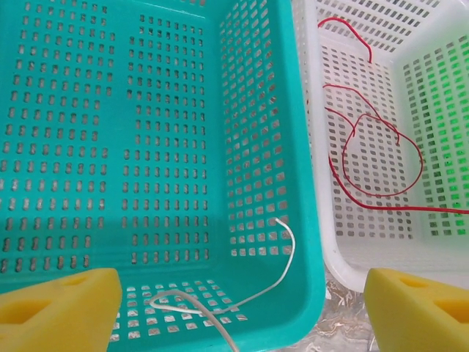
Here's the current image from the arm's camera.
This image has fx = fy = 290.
### alignment move for the white basket seen at (415, 81)?
Roughly 243 millimeters right and 21 millimeters up.

### Estimate how far the teal basket seen at (155, 147) sits to the left or right of the gripper tips.
Around 81 millimeters left.

### If the end effector travels 400 millimeters straight along where it's pointed, does it stop short of the teal basket seen at (155, 147)?
nope

### Tell me how far into the scene the white basket seen at (415, 81) sits, measured from the camera.
Close to 398 millimeters.

